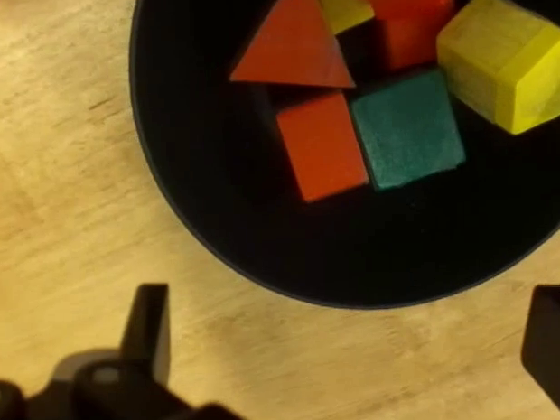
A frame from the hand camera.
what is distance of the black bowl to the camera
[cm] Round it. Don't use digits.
twenty-eight centimetres

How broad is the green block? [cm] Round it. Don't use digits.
four centimetres

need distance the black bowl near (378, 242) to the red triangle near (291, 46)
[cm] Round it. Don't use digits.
nine centimetres

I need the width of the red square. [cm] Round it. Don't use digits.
three centimetres

